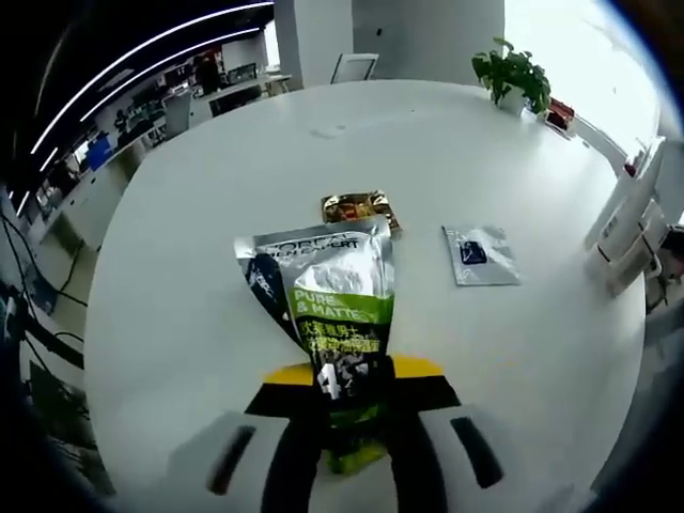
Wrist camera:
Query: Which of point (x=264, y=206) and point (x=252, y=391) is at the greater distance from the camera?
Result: Point (x=264, y=206) sits farther back.
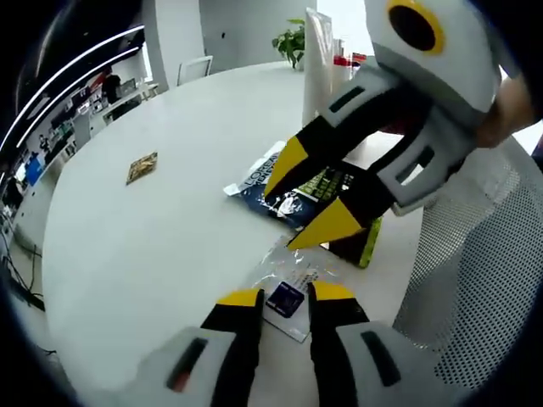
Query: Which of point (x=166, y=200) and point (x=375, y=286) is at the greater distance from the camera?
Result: Point (x=166, y=200) sits farther back.
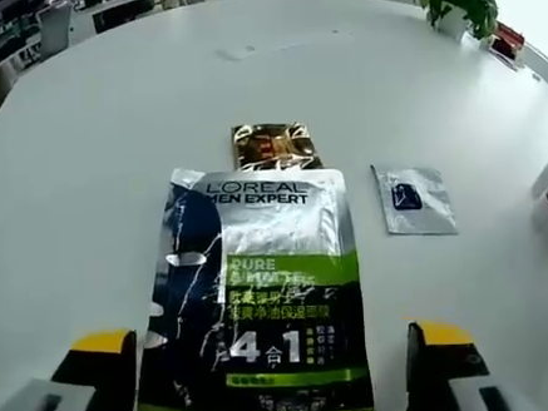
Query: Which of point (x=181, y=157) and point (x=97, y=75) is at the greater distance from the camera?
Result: Point (x=97, y=75) sits farther back.
